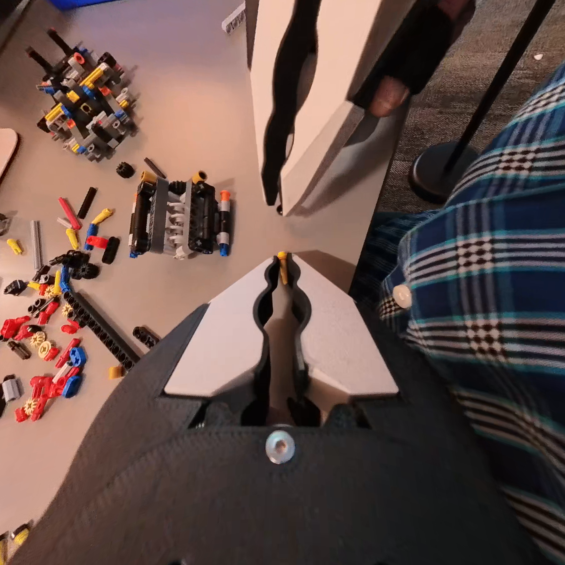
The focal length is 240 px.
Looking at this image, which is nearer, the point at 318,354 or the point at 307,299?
the point at 318,354

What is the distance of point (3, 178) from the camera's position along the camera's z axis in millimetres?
272

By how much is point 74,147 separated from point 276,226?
0.762ft

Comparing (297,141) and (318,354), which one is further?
(297,141)

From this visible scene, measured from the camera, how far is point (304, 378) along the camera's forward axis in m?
0.070

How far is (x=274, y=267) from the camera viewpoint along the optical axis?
0.399 ft

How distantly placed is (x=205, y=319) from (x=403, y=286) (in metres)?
0.078

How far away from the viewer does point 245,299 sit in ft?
0.317

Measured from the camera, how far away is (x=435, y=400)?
0.062 meters

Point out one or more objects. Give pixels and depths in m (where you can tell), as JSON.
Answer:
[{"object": "small yellow pin", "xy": [283, 267]}, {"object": "larger multicoloured assembly", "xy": [85, 101], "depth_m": 0.226}, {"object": "plaid shirt", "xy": [473, 305], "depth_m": 0.058}]

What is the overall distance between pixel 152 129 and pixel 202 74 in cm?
6.9

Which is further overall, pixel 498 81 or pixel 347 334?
pixel 498 81

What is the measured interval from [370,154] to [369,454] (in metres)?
0.166

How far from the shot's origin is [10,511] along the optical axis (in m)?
0.166

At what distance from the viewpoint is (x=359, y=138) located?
0.426 feet

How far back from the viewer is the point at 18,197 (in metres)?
0.255

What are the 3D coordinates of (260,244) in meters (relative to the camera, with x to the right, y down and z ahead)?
(-0.015, -0.026, 0.163)

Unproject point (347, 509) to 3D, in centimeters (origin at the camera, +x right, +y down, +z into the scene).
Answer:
(1.1, 3.9, 4.1)
